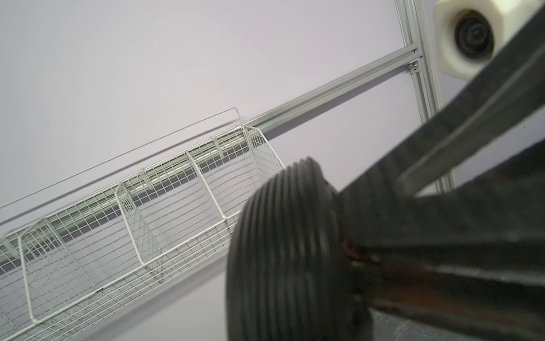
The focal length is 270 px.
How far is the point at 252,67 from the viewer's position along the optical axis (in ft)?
1.71

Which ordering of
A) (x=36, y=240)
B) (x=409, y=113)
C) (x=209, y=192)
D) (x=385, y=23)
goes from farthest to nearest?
(x=409, y=113)
(x=385, y=23)
(x=36, y=240)
(x=209, y=192)

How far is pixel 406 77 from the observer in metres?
0.66

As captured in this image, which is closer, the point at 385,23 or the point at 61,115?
the point at 61,115

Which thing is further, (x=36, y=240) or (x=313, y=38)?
(x=313, y=38)

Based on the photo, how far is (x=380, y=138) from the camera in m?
0.64

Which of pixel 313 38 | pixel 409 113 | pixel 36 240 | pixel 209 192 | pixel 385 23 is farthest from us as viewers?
pixel 409 113

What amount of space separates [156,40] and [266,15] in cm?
20.0

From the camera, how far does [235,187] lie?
1.742 feet

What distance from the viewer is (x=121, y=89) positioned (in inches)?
17.81

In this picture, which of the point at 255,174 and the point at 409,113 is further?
the point at 409,113

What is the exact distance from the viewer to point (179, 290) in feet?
1.73

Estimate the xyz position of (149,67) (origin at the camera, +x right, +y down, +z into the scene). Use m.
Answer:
(-0.197, -0.154, 0.463)

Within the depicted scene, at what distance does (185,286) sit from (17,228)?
27.0 cm

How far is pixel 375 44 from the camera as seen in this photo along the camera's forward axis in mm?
613

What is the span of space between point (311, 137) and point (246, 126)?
155 mm

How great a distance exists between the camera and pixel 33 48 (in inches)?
16.22

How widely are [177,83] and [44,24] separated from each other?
7.20 inches

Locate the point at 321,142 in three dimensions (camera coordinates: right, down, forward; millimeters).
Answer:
(109, -55, 589)

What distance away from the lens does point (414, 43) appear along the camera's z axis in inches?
24.63

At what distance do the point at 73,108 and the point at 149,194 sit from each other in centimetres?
16.2

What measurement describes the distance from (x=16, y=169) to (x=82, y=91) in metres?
0.14

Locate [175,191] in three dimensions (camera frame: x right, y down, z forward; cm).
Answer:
(-17.2, 3.7, 49.7)
